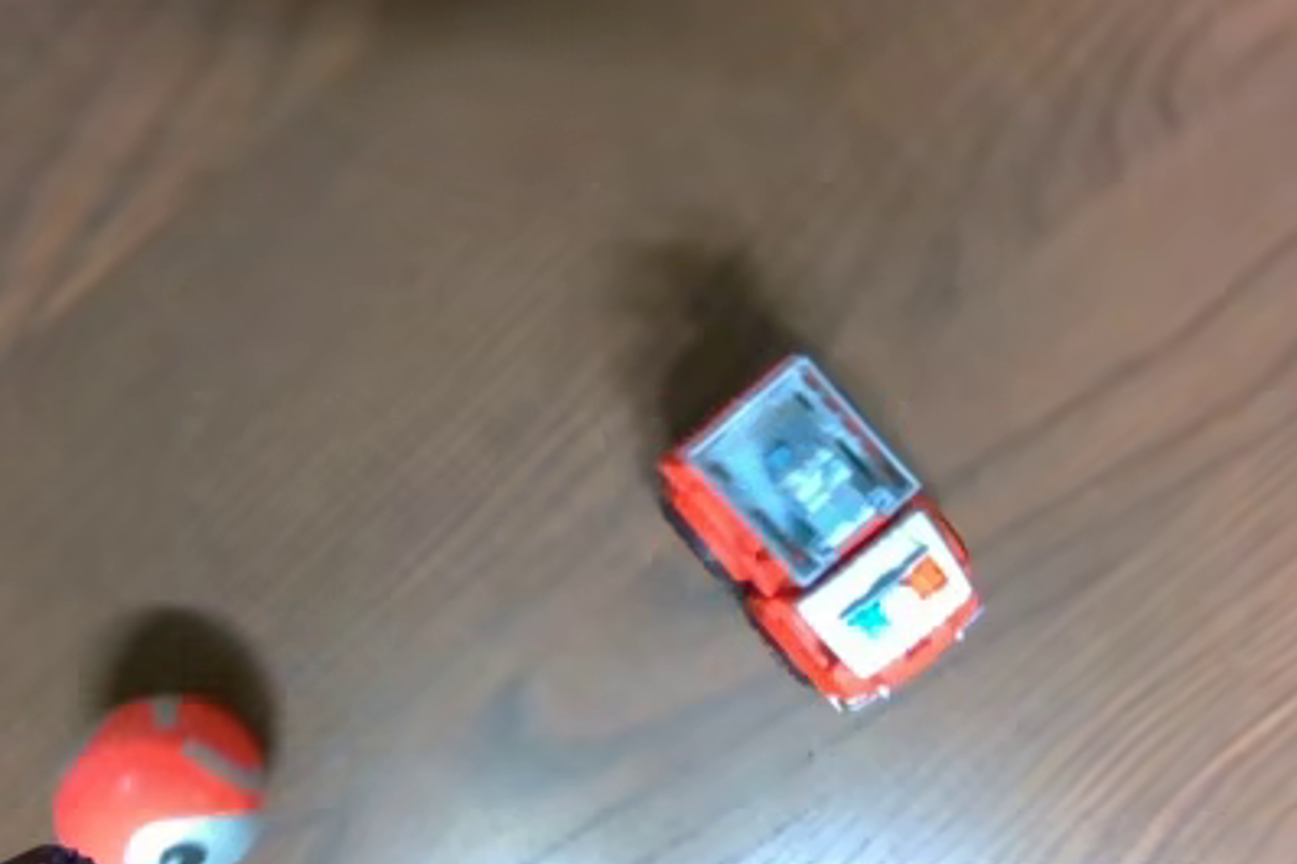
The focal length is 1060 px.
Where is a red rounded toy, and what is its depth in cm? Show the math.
Location: (161, 800)
Edges: (99, 730), (232, 863)
Apparent size = sqrt((232 - 99)^2 + (863 - 730)^2) = 188 px
Physical size: about 5.3 cm
Depth = focal length * physical size / apparent size = 1060 * 5.3 / 188 = 29.9 cm
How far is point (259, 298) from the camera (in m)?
0.329
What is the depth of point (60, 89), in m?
0.323
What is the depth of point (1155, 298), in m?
0.327
